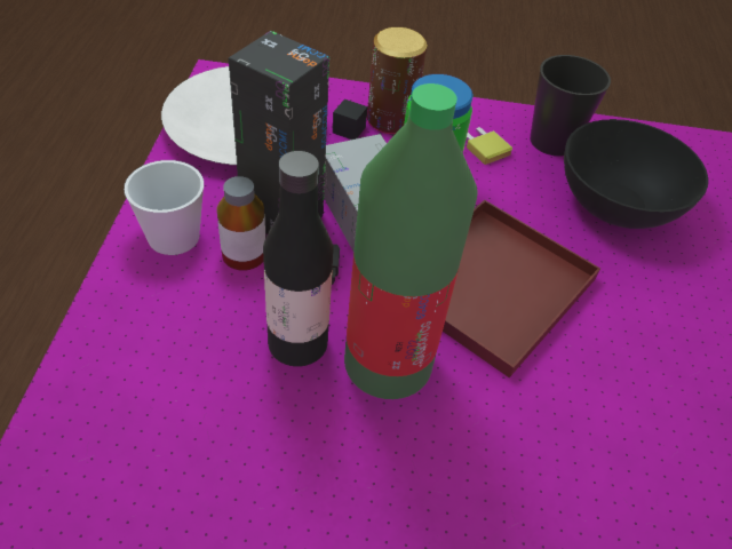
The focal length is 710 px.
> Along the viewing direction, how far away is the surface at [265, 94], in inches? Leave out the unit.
26.0
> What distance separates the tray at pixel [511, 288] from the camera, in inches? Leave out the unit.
30.5
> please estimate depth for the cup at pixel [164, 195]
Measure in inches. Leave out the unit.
30.8
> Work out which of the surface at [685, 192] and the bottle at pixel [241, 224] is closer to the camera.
bottle at pixel [241, 224]
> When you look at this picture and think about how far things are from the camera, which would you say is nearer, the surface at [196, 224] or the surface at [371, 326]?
surface at [371, 326]
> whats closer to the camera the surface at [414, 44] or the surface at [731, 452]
surface at [731, 452]
